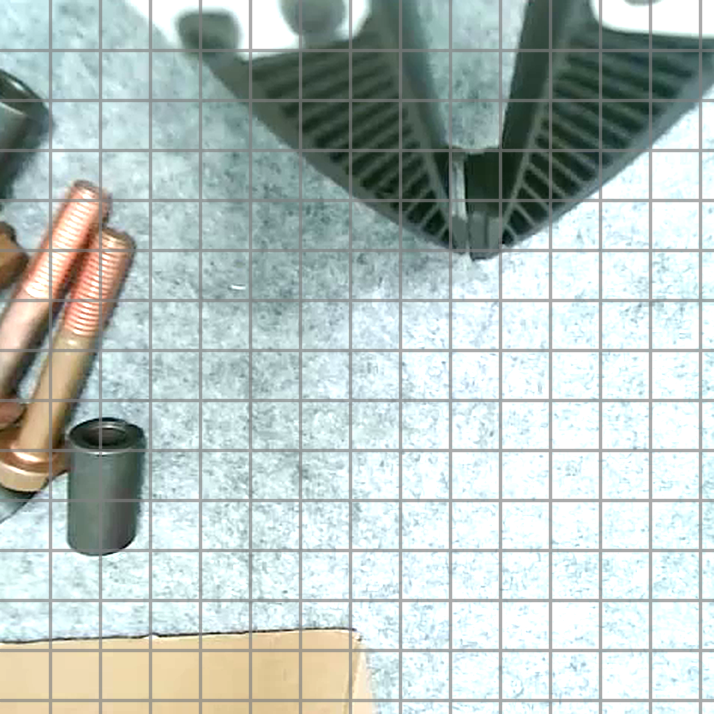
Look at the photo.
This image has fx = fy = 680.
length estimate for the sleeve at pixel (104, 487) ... 1.5 inches
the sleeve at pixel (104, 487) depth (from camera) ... 7.1 inches
